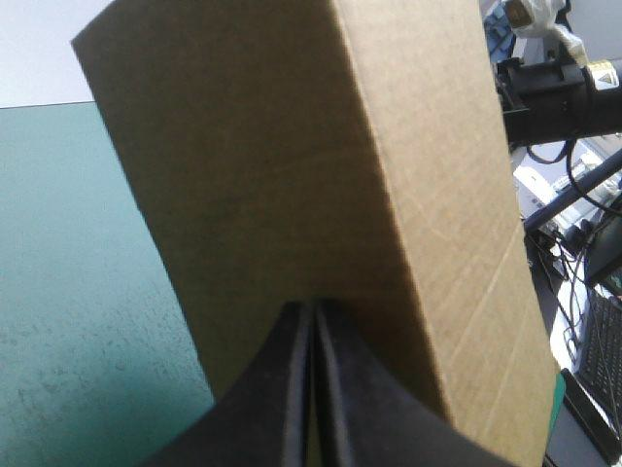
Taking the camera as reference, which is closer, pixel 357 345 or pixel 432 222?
pixel 357 345

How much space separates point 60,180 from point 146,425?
0.911 feet

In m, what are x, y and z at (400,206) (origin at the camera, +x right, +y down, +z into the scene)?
(0.021, -0.001, 0.107)

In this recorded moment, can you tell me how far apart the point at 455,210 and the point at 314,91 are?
60mm

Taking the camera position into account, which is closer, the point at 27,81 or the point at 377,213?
the point at 377,213

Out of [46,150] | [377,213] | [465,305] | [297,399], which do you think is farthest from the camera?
[46,150]

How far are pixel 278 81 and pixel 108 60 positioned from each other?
2.31 inches

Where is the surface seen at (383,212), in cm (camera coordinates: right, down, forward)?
(1.7, 0.1, 10.4)

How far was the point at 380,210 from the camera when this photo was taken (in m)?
0.10

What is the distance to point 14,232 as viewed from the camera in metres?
0.46

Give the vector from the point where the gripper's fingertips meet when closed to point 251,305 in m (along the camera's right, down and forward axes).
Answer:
(-0.018, -0.004, 0.018)

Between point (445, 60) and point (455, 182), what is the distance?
0.129ft

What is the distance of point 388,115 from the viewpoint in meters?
0.11

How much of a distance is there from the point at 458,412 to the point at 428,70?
9.0 cm

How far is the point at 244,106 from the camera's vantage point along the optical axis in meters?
0.12

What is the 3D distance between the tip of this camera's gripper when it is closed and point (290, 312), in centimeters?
1.7

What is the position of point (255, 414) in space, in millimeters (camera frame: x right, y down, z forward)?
(-8, 30, 71)

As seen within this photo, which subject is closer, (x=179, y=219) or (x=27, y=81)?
(x=179, y=219)

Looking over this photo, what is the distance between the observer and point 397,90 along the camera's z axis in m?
0.12

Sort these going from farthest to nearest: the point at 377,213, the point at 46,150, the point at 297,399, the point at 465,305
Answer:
the point at 46,150
the point at 465,305
the point at 377,213
the point at 297,399

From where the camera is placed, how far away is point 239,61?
0.11 meters

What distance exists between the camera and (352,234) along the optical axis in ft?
0.36

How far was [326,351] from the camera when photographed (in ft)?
0.30

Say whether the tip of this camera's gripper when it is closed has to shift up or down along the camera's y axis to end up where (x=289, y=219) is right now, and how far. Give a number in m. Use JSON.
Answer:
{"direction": "up", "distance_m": 0.029}

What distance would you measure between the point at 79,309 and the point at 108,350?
0.155ft

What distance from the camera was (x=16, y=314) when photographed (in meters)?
0.41

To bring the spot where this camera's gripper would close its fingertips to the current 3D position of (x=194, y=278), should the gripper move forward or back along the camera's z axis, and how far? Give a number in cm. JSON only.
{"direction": "forward", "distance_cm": 2.9}
